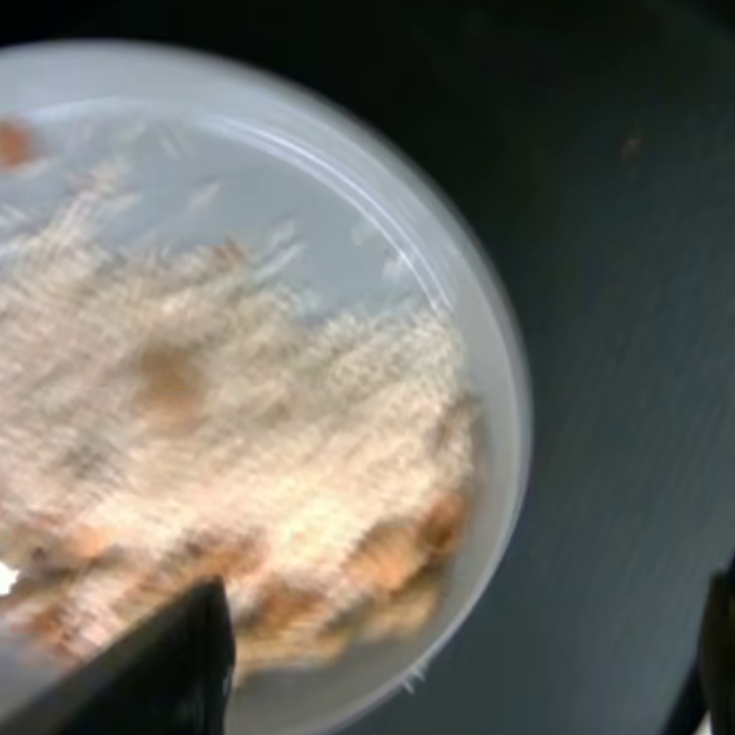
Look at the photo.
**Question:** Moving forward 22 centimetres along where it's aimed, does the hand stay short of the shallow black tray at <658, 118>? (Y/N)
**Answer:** N

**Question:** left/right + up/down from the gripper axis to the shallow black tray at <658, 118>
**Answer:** right 0.050 metres, up 0.046 metres

